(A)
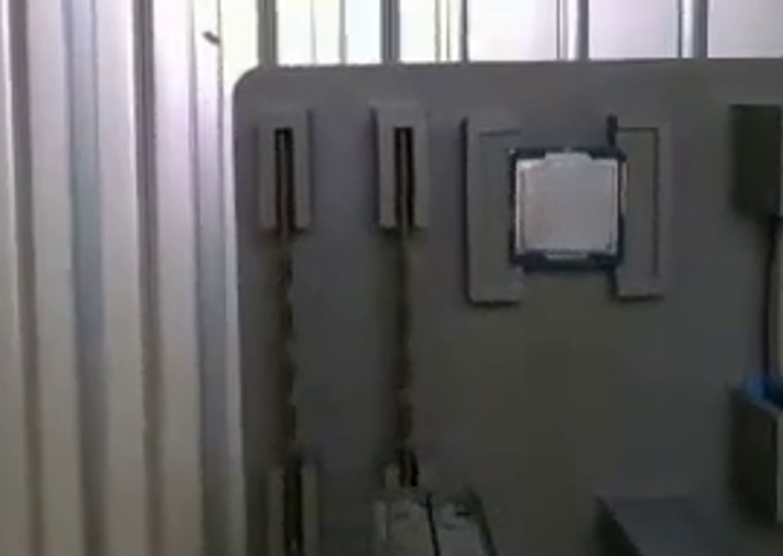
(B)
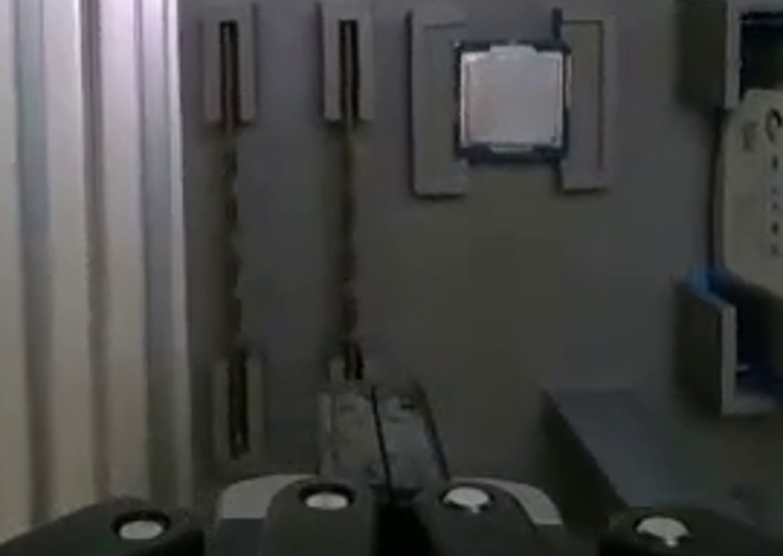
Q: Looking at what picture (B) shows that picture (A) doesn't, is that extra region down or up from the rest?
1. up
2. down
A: 2
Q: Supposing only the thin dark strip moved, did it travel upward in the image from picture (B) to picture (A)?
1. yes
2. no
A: 2
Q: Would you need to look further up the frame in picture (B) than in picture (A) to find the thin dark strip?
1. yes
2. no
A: 1
